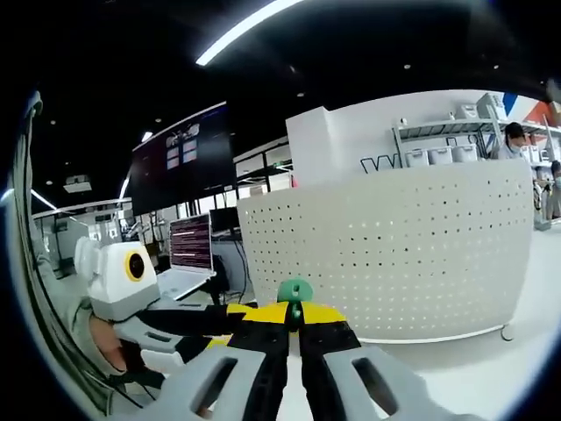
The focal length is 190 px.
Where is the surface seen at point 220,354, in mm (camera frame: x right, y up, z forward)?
(-25, -49, 48)

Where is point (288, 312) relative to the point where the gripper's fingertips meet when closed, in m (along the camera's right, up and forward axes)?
(-0.012, 0.000, -0.032)

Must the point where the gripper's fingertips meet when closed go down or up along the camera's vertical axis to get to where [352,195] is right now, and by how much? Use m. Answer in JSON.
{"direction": "up", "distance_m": 0.092}

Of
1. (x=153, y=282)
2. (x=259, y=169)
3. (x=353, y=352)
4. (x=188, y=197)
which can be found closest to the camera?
(x=353, y=352)

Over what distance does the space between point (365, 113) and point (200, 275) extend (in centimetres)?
294.0

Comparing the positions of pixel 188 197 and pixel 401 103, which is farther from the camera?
pixel 401 103

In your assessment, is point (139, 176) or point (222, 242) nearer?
point (139, 176)

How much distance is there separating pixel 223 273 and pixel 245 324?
2.739 meters

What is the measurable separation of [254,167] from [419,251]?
4491 millimetres

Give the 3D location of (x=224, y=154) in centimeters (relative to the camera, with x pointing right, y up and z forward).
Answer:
(-22.7, 21.0, 58.6)

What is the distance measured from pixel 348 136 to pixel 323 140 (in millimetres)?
409

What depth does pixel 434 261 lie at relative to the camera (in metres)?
0.249

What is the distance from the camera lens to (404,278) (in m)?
0.283

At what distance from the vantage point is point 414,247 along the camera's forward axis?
0.883 feet

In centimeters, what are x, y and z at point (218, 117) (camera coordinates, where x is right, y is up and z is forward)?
(-26.5, 36.0, 57.8)

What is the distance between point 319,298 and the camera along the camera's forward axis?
386mm

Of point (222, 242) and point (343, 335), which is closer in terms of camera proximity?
point (343, 335)

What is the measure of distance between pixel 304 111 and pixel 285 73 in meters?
0.923

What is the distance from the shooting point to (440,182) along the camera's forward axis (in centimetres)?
23.0

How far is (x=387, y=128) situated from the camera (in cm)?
225.3

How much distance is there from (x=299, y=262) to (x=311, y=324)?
0.328m

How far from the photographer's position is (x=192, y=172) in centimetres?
61.0

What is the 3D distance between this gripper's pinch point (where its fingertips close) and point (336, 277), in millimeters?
255

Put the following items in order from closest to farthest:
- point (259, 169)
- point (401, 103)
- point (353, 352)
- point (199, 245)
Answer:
point (353, 352)
point (199, 245)
point (401, 103)
point (259, 169)

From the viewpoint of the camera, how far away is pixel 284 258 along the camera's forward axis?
423mm

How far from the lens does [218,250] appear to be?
2557 mm

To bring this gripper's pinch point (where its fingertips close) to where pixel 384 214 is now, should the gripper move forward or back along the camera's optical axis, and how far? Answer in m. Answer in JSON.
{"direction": "forward", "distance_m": 0.165}
